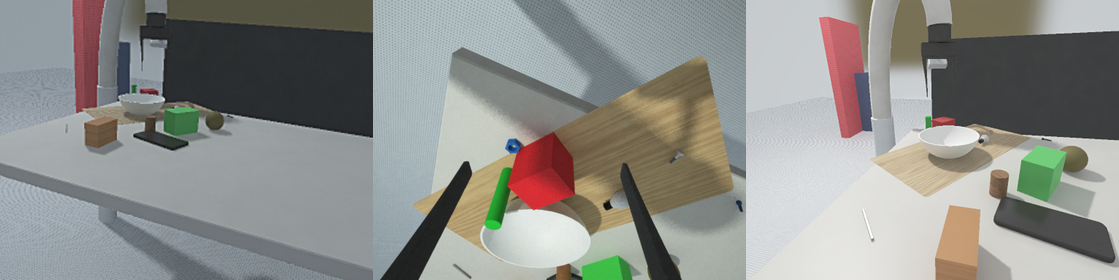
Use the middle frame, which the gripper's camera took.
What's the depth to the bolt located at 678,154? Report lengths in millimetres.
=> I'd estimate 258mm.
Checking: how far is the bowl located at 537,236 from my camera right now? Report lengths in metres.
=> It's about 0.361m away.
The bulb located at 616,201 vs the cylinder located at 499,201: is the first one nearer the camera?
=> nope
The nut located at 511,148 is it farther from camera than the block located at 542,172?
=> yep
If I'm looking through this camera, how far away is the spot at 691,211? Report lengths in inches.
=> Somewhere near 13.3in.
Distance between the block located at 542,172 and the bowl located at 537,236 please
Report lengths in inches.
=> About 8.0in, straight-line.
